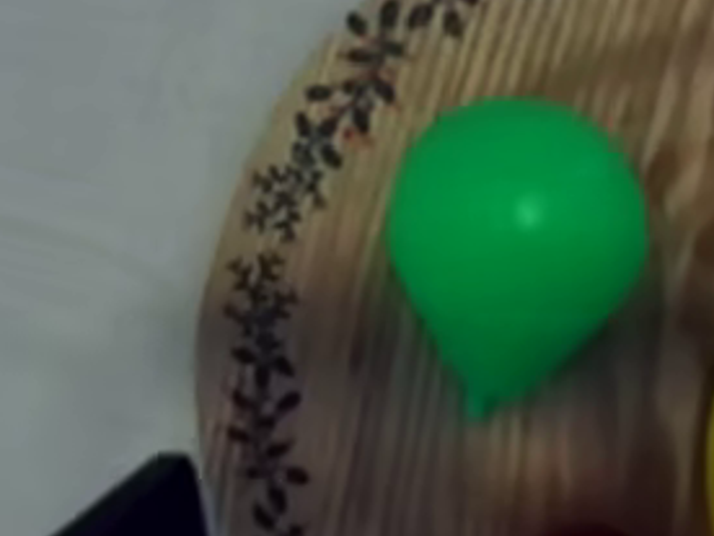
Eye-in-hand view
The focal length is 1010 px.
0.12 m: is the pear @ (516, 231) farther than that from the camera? yep
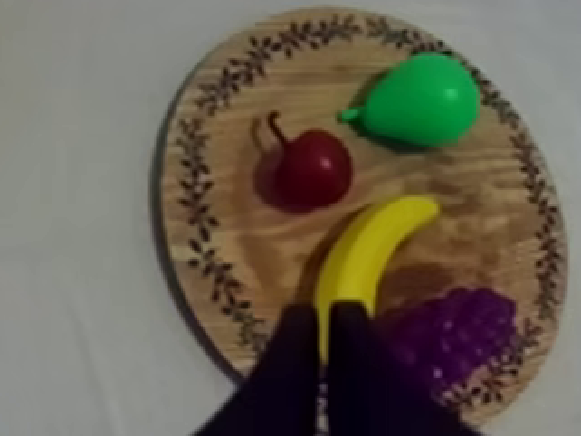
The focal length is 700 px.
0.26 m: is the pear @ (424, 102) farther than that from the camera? yep
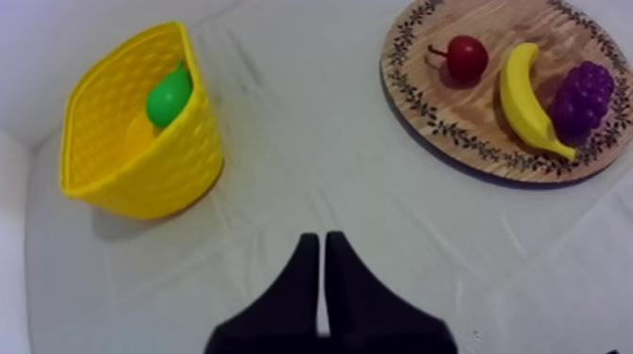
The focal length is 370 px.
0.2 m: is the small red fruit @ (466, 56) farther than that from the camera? yep
